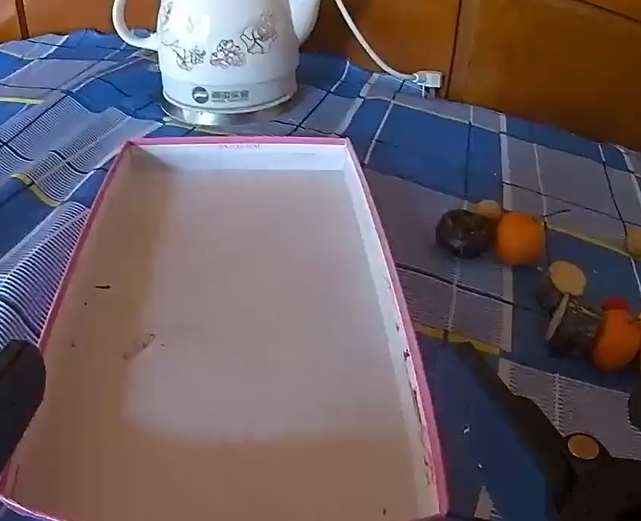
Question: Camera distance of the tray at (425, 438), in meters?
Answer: 0.205

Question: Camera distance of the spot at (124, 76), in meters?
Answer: 0.508

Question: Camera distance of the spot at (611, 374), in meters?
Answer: 0.267

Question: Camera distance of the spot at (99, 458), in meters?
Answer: 0.194

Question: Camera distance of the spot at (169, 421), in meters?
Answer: 0.217

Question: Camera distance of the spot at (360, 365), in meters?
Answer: 0.255

